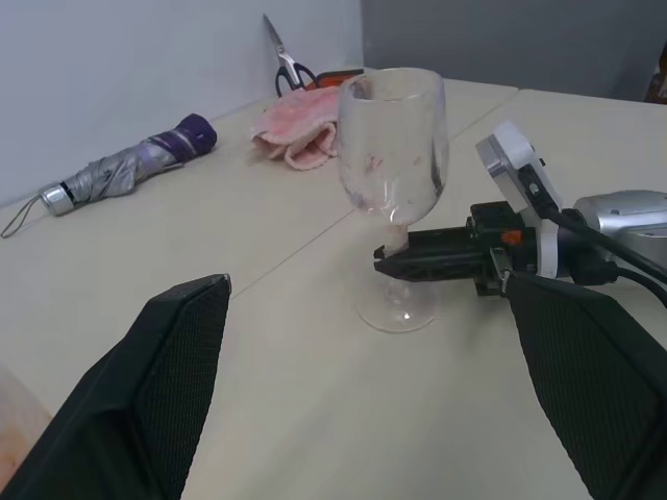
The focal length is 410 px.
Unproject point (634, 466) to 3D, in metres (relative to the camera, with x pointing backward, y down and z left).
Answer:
(-0.061, 0.032, -0.045)

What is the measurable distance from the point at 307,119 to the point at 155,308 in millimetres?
485

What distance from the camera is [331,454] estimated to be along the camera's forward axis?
240mm

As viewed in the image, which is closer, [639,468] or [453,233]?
[639,468]

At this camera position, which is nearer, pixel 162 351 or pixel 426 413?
pixel 162 351

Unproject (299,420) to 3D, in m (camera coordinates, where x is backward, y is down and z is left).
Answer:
(-0.258, 0.106, 0.022)

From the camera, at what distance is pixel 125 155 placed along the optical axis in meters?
0.522

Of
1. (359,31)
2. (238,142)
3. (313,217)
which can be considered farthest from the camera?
(359,31)

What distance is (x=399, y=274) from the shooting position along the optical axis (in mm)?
289

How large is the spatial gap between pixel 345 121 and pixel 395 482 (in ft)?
0.666

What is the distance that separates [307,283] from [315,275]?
12mm

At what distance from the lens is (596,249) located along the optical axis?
246mm

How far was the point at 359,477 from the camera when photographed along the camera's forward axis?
0.228 meters

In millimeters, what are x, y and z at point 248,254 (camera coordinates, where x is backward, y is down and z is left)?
(-396, 2, 83)

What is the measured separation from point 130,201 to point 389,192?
0.392 m

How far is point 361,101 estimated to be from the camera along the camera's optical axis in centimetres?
21.5

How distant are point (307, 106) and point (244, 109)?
227 mm

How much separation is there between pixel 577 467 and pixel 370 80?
0.215m

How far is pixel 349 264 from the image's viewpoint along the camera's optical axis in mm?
371

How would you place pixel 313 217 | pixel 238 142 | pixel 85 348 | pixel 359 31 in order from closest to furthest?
pixel 85 348
pixel 313 217
pixel 238 142
pixel 359 31

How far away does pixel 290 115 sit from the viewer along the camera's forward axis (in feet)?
1.776

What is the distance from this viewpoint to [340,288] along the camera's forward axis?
1.142 feet

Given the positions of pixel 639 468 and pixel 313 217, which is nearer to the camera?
pixel 639 468
